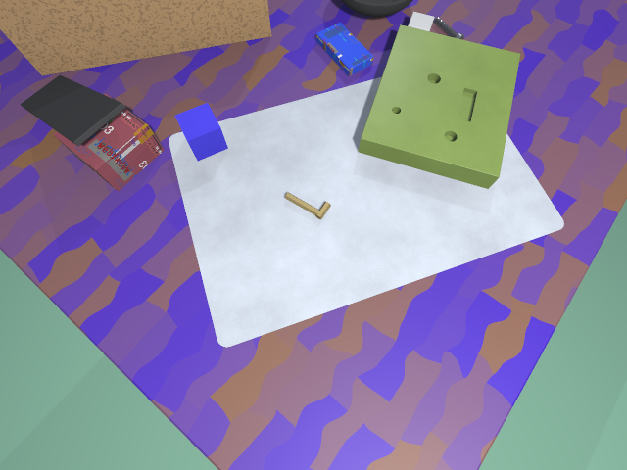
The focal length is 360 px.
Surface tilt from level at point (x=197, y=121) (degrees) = 0 degrees
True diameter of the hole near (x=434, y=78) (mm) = 13 mm
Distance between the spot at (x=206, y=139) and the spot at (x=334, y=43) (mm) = 179 mm
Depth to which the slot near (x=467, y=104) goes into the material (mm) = 5 mm
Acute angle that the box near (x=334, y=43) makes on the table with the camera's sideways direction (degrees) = 56 degrees
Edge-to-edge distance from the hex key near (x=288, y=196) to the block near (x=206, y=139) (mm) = 78 mm
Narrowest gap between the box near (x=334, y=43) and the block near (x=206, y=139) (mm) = 147 mm
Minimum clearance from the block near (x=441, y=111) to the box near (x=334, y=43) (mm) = 16 mm
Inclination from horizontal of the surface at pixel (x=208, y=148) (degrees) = 90 degrees
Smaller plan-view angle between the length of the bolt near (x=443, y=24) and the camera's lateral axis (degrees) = 56 degrees
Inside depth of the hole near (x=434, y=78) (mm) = 9 mm
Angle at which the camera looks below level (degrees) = 69 degrees
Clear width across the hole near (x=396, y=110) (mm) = 8 mm
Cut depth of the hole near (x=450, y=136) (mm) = 7 mm
